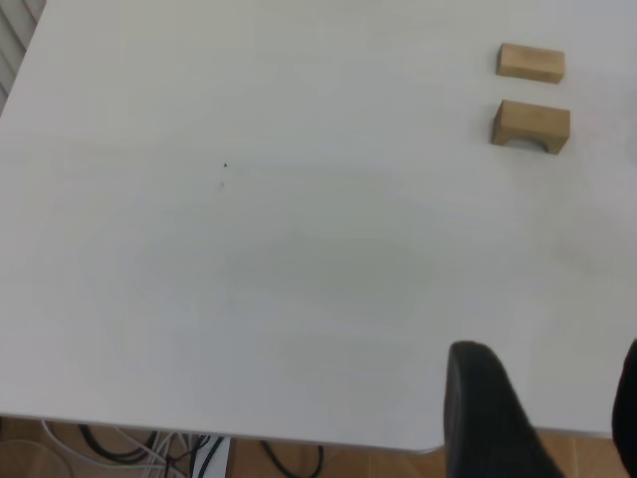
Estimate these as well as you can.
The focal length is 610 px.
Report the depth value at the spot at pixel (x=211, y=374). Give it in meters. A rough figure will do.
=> approximately 0.47 m
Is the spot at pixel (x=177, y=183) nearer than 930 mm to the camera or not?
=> yes
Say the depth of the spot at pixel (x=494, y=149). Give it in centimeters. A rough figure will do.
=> approximately 57 cm
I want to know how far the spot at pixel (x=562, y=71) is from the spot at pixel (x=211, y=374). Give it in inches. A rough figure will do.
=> approximately 17 in
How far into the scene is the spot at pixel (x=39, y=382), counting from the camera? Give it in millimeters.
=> approximately 470 mm
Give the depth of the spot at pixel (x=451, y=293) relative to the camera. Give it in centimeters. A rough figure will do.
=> approximately 50 cm
